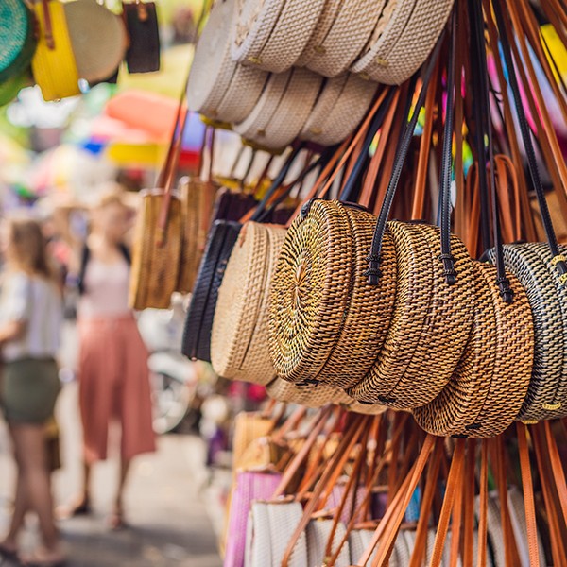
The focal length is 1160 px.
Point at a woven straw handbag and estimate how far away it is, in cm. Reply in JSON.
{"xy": [328, 297], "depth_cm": 122.1}
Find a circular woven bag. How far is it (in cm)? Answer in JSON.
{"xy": [422, 321], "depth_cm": 121.7}
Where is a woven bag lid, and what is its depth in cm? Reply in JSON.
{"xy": [239, 301], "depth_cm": 147.0}
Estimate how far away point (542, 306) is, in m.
1.253
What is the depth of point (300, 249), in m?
1.315
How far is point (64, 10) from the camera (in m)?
1.771
